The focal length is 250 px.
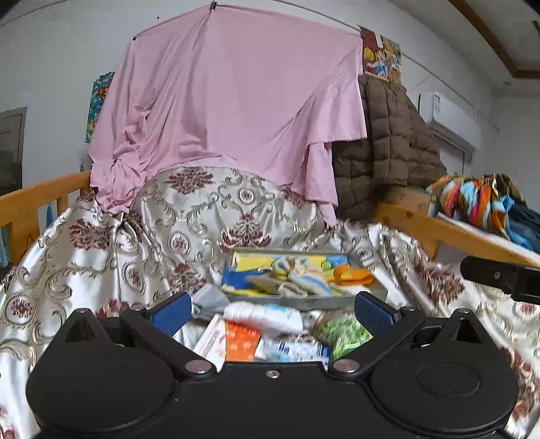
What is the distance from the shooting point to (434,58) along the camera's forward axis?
1415 millimetres

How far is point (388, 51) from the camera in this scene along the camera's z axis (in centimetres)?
127.7

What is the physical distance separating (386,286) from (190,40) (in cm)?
133.3

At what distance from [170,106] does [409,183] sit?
1101mm

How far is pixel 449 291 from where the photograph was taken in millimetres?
467

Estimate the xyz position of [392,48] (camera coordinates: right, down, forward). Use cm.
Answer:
(84.4, -131.0, 128.3)

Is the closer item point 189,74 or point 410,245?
point 410,245

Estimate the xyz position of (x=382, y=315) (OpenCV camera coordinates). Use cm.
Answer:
(5.0, 3.8, 10.4)

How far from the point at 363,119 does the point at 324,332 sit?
857 mm

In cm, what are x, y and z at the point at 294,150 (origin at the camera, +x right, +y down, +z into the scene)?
(9.9, -39.5, 115.6)

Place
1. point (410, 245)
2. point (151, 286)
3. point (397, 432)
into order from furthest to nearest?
1. point (410, 245)
2. point (151, 286)
3. point (397, 432)

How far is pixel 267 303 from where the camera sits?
477mm

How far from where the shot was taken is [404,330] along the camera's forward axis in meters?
0.074

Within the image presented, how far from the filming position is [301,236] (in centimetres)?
81.9

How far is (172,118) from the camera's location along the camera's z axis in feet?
3.365

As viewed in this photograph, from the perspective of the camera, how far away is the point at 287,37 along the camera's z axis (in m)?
1.072

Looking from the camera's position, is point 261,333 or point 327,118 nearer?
point 261,333

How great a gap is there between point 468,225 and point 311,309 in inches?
21.54

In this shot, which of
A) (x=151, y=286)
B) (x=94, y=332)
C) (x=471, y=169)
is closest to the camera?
(x=94, y=332)

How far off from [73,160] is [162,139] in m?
0.538

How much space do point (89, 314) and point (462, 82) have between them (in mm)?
2833

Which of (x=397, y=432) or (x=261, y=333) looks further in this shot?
(x=261, y=333)

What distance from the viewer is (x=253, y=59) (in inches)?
41.81
